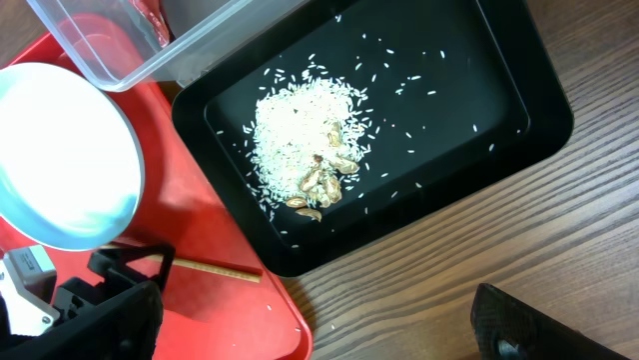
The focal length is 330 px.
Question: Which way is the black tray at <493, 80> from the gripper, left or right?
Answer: right

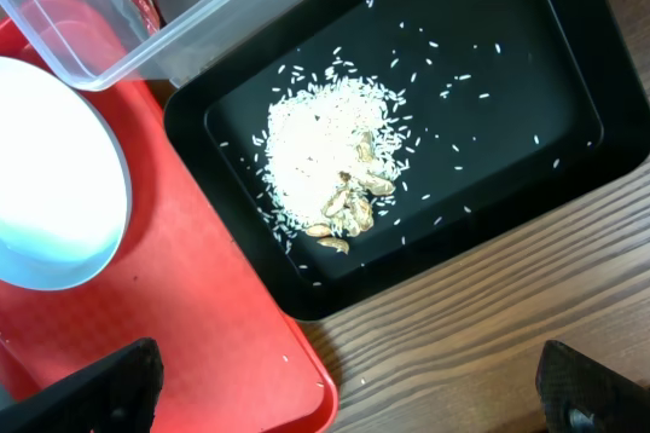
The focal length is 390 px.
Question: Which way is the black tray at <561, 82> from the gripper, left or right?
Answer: right

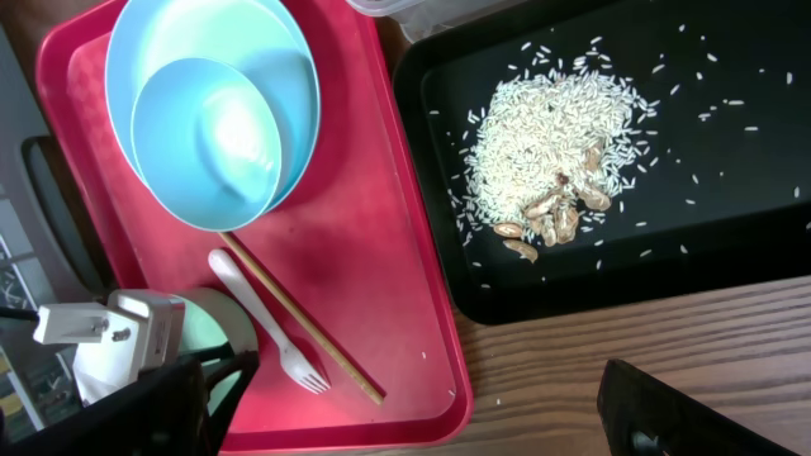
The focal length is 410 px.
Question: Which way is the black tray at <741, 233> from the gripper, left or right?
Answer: right

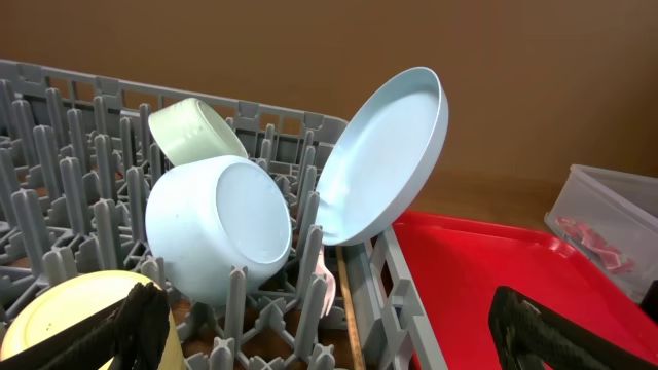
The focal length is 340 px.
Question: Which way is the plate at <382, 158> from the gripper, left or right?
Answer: right

